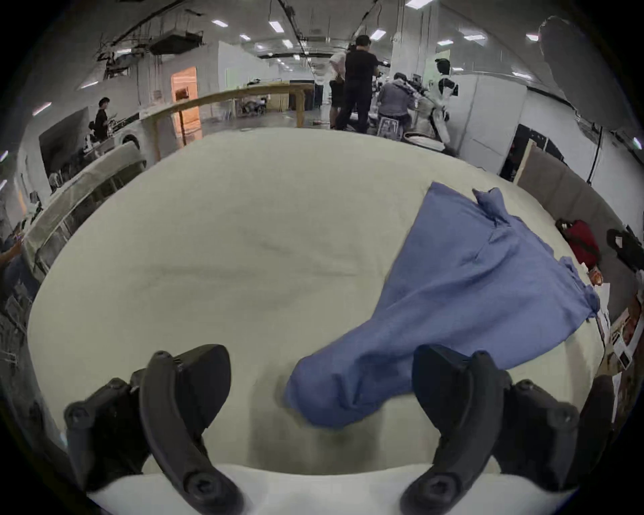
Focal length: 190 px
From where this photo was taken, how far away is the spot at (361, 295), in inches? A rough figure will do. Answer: 6
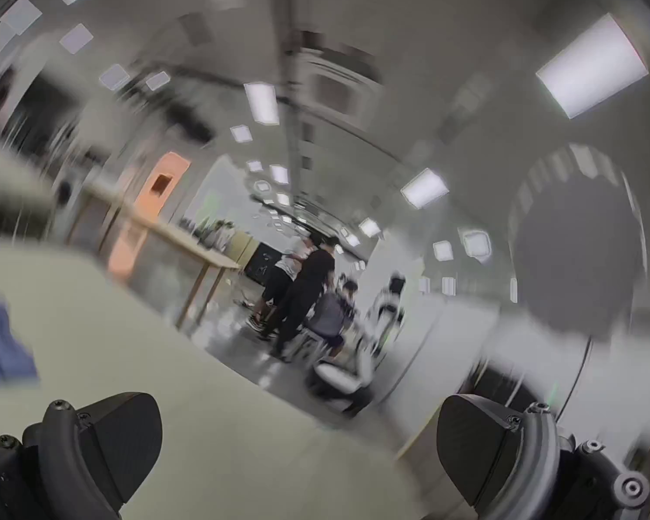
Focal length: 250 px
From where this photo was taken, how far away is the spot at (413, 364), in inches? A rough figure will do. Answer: 122
